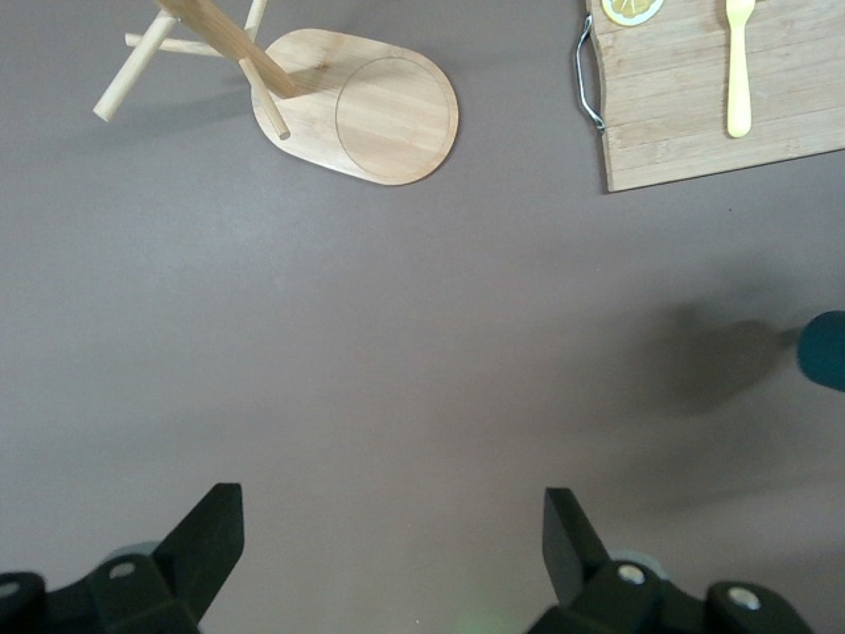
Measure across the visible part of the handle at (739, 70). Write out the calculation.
Physical size ~ 10.3 cm
Edges: (739, 27), (739, 136)
Size in the image = 136 - 27 = 109 px
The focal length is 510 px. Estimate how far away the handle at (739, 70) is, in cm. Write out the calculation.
Distance from the camera = focal length * physical size / size in the image = 510 * 10.3 / 109 = 48.2 cm
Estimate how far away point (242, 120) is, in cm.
54.7
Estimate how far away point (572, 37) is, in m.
0.522
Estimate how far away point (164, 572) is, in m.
0.113
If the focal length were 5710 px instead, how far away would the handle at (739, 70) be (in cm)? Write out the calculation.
Distance from the camera = focal length * physical size / size in the image = 5710 * 10.3 / 109 = 539.6 cm
